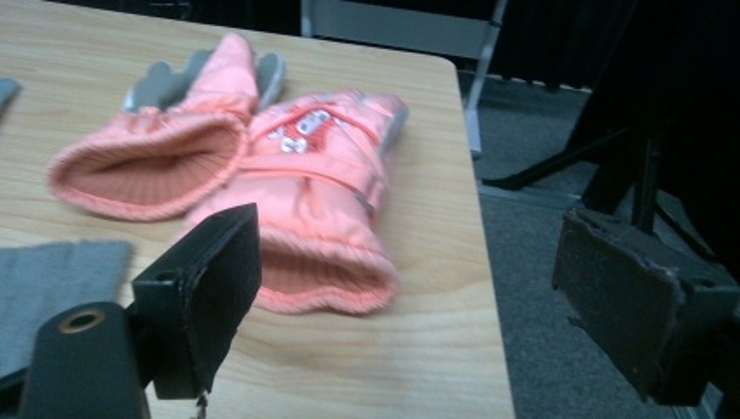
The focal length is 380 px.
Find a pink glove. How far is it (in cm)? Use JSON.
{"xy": [145, 166], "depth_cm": 20.6}
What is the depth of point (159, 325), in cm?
6.2
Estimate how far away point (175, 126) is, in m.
0.20
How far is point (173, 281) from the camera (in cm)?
6.0
